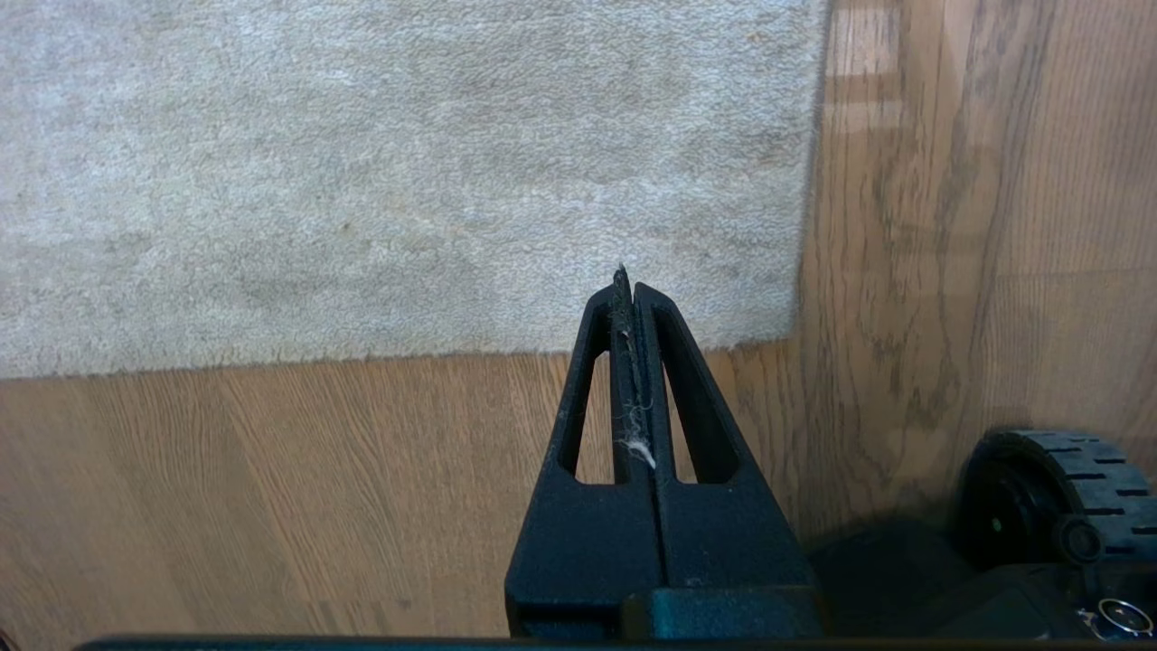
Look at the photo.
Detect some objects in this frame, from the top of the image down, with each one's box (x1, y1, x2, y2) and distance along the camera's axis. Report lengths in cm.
beige rug: [0, 0, 827, 377], 43.2 cm
black rubber wheel: [954, 430, 1157, 570], 44.2 cm

